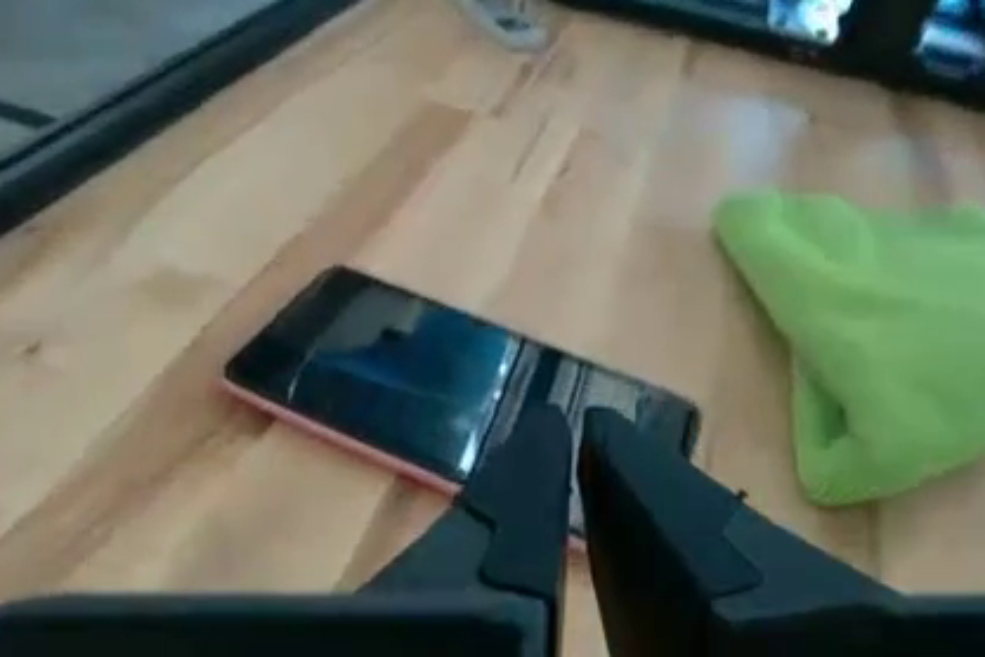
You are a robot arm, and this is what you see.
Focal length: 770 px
Prompt: Is my end effector aligned on the pink-backed phone inside 3 centimeters? (Y/N)
Response: N.

Prompt: So is the microfiber cloth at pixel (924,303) left of the fingers, or right of them?
Response: Right.

Prompt: depth of the pink-backed phone
Give it in centimeters.
Response: 23.8 centimeters, roughly.

